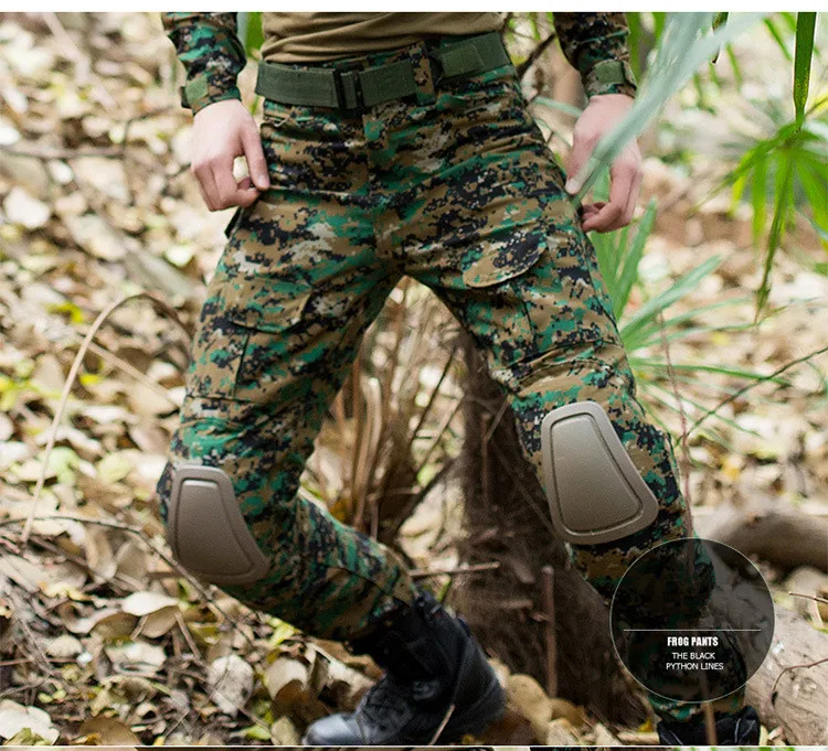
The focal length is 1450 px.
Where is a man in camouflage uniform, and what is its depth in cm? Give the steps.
Location: (336, 278)
Edge pixels: (385, 741), (396, 13)
Size in the image = √((396 - 385)² + (741 - 13)²) = 728 px
Actual size ≈ 92.4 cm
Distance from the camera = focal length · actual size / size in the image = 1450 · 92.4 / 728 = 184.0 cm
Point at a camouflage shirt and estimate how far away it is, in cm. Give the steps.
Location: (227, 53)
Edge pixels: (178, 46), (625, 43)
Size in the image = √((625 - 178)² + (46 - 43)²) = 447 px
Actual size ≈ 58.2 cm
Distance from the camera = focal length · actual size / size in the image = 1450 · 58.2 / 447 = 188.8 cm
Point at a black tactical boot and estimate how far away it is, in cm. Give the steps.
Location: (417, 684)
Edge pixels: (305, 743), (479, 646)
Size in the image = √((479 - 305)² + (743 - 646)²) = 199 px
Actual size ≈ 28.5 cm
Distance from the camera = focal length · actual size / size in the image = 1450 · 28.5 / 199 = 207.7 cm
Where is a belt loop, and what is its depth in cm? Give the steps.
Location: (423, 74)
Edge pixels: (421, 42), (427, 104)
Size in the image = √((427 - 421)² + (104 - 42)²) = 62 px
Actual size ≈ 7.7 cm
Distance from the camera = focal length · actual size / size in the image = 1450 · 7.7 / 62 = 180.1 cm
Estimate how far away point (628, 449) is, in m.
1.74
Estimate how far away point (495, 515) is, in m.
2.33
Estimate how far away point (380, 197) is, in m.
1.83
